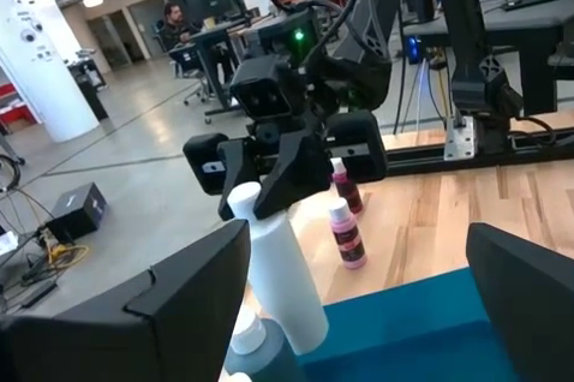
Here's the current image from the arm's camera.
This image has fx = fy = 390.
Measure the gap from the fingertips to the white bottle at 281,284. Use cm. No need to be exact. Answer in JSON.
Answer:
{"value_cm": 22}
